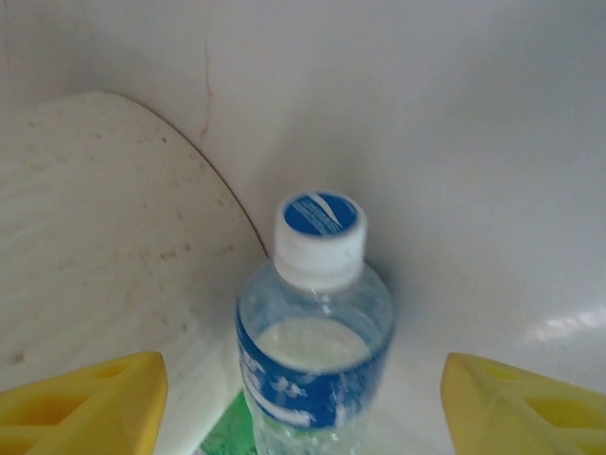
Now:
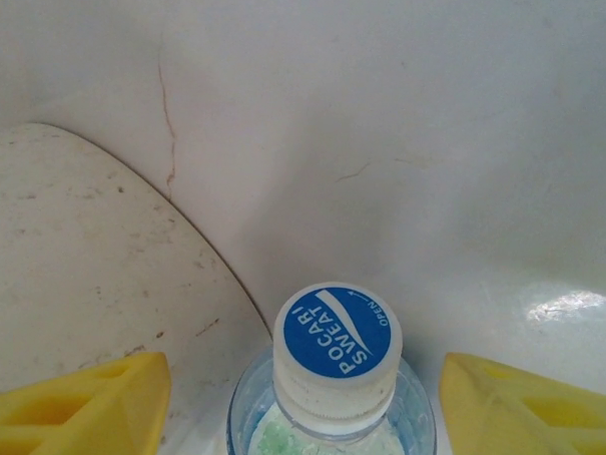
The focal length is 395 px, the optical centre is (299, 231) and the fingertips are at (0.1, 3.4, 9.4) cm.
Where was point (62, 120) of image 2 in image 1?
[121, 88]
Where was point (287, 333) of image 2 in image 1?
[287, 214]
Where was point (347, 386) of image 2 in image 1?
[324, 243]
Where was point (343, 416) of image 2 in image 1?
[323, 271]
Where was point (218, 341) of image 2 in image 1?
[230, 264]
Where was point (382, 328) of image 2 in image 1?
[352, 213]
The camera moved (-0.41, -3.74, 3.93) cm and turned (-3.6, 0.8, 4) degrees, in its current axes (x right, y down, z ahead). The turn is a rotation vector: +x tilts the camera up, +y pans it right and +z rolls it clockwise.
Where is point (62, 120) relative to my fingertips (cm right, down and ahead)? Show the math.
Same point in image 1: (121, 88)
Lens distortion: small
Corrected for the turn = (121, 88) rotated by (3.6, -0.8, -4) degrees = (99, 72)
Shift in y = 72 - 120 = -48 px
Pixels from centre = 72 - 231 = -159 px
Depth = (focal length * move down - pixels from centre * move ahead) / shift = (395 * (-3.74) - (-159) * 3.93) / (-48) = (-1477.3 - (-624.87)) / (-48) = -852.43 / (-48) = 17.8 cm
Right of the camera ≈ -10.8 cm
Down from the camera ≈ -5.1 cm
Offset = (right, down, depth) - fingertips = (-10.8, -5.1, 17.8) - (0.1, 3.4, 9.4) = (-10.9, -8.5, 8.4) cm
If I closed now, would that point be between the fingertips? no
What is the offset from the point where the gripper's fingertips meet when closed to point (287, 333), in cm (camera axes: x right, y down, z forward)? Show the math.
Same point in image 1: (287, 214)
Lens distortion: small
Corrected for the turn = (287, 214) rotated by (3.6, -0.8, -4) degrees = (279, 190)
Shift in y = 190 - 333 = -143 px
Pixels from centre = 190 - 231 = -41 px
Depth = (focal length * move down - pixels from centre * move ahead) / shift = (395 * (-3.74) - (-41) * 3.93) / (-143) = (-1477.3 - (-161.13)) / (-143) = -1316.17 / (-143) = 9.2 cm
Right of the camera = (x - centre x) * depth / focal length = (287 - 299) * 9.2 / 395 = -0.3 cm
Down from the camera = (y - centre y) * depth / focal length = (333 - 231) * 9.2 / 395 = 2.4 cm
Offset = (right, down, depth) - fingertips = (-0.3, 2.4, 9.2) - (0.1, 3.4, 9.4) = (-0.4, -1.0, -0.2) cm
If I closed now, would that point be between the fingertips? yes
